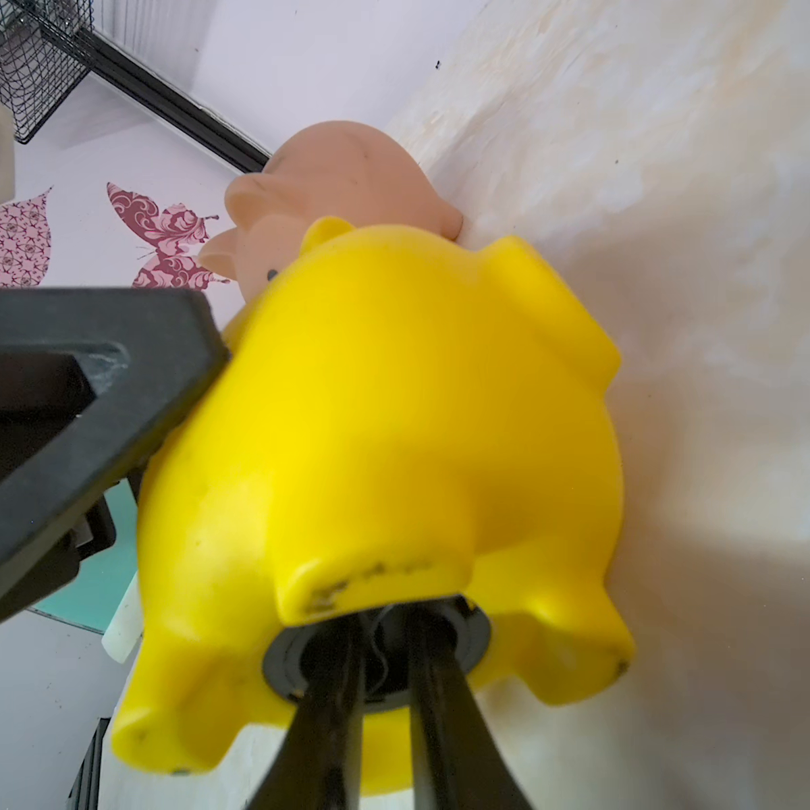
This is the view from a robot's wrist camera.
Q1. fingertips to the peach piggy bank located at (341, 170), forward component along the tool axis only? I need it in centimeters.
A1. Roughly 17.1 centimeters

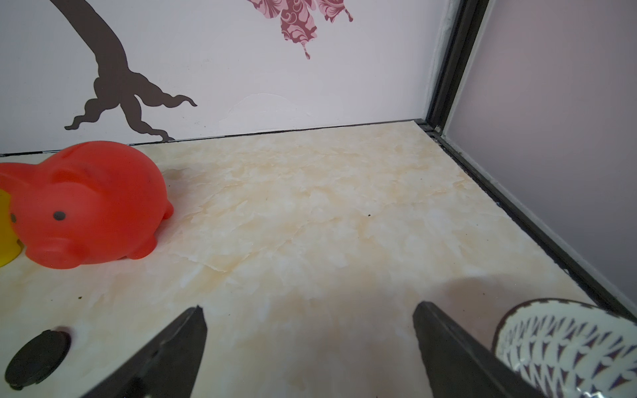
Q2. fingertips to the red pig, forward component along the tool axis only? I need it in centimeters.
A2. Roughly 9.8 centimeters

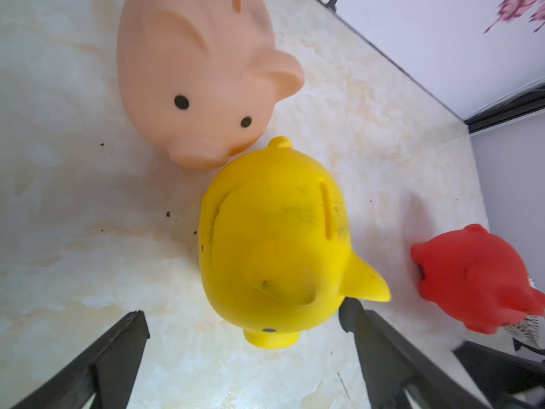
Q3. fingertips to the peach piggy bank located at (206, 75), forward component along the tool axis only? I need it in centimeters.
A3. Roughly 6.3 centimeters

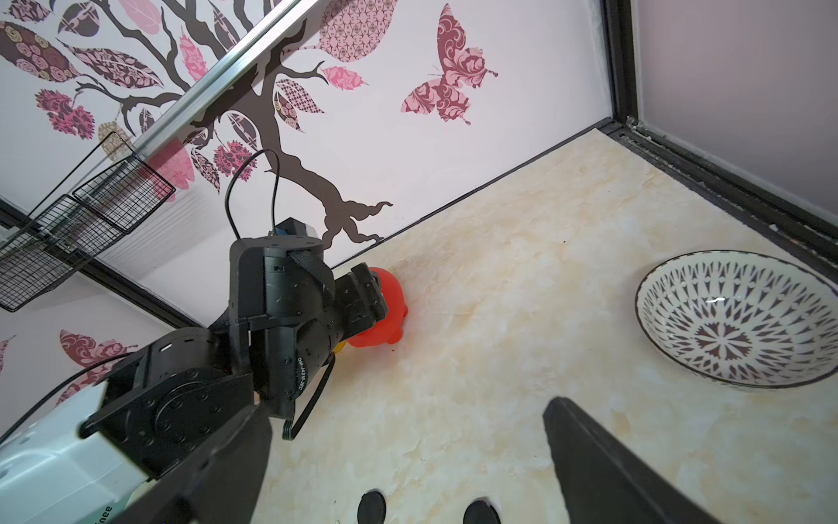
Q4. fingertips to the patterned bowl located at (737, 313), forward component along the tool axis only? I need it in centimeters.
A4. Roughly 15.1 centimeters

